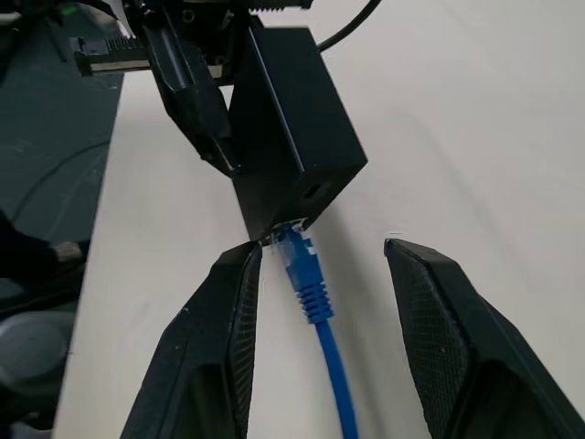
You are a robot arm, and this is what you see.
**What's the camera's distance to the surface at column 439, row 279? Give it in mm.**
About 72 millimeters

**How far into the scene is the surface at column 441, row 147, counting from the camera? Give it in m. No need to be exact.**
About 0.28 meters

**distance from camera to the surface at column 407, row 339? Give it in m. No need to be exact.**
About 0.09 meters

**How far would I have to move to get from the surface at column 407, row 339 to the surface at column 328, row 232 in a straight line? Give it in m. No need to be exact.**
About 0.16 meters

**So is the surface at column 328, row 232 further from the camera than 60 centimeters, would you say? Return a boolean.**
False

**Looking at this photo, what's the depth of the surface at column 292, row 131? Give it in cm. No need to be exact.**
About 10 centimeters

